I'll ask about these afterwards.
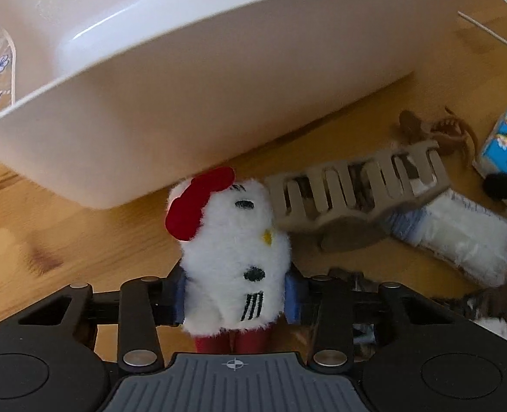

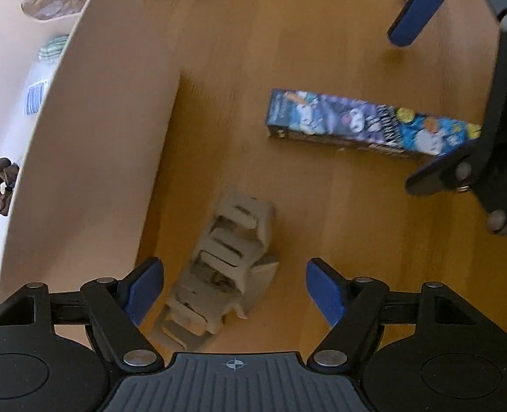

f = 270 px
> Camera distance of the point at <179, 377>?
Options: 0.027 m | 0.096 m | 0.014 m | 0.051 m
0.051 m
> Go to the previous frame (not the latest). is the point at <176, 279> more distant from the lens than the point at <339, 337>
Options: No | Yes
Yes
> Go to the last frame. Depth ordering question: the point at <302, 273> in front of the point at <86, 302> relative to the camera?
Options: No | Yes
No
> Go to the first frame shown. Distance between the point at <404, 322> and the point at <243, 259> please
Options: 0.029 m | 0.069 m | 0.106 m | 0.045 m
0.069 m
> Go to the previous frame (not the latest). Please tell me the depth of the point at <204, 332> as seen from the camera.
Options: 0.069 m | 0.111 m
0.111 m
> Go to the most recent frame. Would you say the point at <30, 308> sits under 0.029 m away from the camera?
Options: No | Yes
No
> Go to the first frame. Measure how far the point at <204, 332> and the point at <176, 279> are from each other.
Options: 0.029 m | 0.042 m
0.029 m
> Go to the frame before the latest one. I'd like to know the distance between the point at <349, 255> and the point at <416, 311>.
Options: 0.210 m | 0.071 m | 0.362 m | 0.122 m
0.071 m
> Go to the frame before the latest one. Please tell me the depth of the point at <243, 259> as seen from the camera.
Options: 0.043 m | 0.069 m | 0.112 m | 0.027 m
0.112 m
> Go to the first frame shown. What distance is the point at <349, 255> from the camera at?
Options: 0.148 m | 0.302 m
0.148 m
